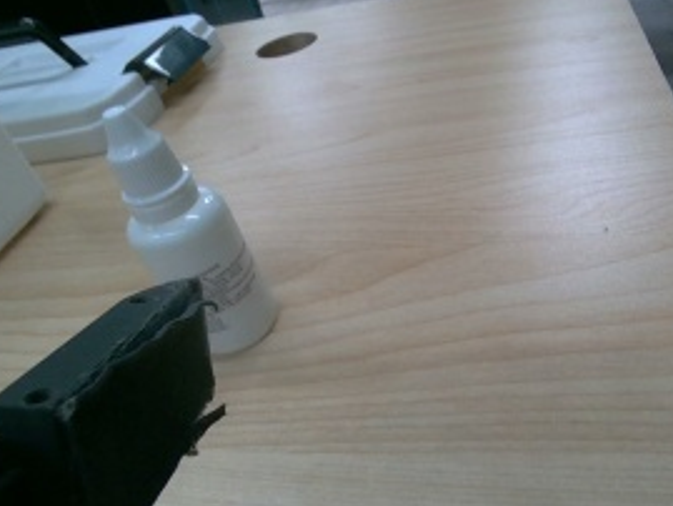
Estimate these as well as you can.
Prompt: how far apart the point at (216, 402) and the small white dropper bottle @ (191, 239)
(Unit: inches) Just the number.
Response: 2.1

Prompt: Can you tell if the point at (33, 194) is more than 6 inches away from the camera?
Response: yes

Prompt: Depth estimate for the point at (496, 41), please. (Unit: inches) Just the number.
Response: 13.5

